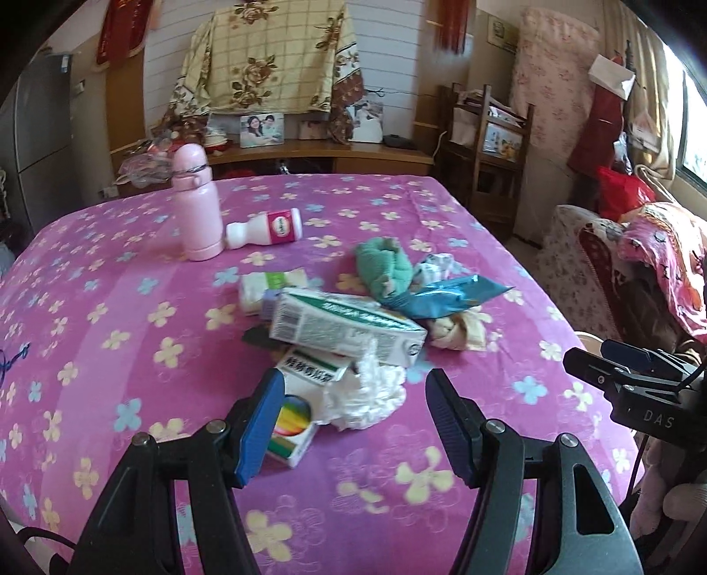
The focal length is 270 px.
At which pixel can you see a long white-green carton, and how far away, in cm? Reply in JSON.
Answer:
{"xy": [345, 327], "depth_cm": 19.5}

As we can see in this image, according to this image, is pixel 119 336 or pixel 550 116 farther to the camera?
pixel 550 116

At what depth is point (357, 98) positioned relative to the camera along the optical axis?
116.3cm

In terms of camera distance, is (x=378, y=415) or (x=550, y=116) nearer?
(x=378, y=415)

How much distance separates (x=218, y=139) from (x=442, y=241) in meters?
1.392

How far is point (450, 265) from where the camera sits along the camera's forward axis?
33.5 centimetres

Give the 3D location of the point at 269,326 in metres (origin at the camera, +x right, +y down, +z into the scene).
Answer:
(-0.069, 0.019, 0.218)

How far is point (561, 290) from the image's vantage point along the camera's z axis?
79.7 cm

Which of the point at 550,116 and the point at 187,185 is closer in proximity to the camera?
the point at 187,185

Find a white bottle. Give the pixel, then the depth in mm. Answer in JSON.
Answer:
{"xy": [265, 229], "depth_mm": 362}

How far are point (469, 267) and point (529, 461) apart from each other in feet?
1.203

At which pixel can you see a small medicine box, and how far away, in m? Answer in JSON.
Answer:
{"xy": [296, 400], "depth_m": 0.185}

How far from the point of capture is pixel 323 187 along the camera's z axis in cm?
61.4

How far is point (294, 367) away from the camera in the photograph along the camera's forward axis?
207mm

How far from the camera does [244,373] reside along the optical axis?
22.7cm

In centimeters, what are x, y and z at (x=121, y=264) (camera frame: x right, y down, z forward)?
(-39.9, -6.8, 33.9)

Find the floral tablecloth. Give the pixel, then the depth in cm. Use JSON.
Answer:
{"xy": [133, 336], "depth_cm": 23.8}

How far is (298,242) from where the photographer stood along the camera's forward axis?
1.318ft

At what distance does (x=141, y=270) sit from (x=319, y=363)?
34.5 centimetres

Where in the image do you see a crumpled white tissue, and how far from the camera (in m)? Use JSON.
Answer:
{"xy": [365, 392], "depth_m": 0.179}

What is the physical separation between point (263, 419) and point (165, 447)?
3.8 centimetres

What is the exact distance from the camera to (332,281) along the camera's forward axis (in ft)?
1.101

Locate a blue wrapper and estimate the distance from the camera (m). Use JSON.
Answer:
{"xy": [446, 294], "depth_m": 0.237}
